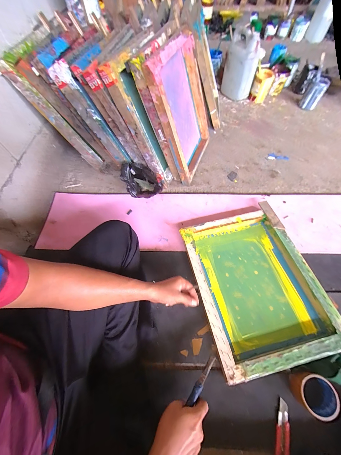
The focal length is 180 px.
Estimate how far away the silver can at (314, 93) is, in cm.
108.7
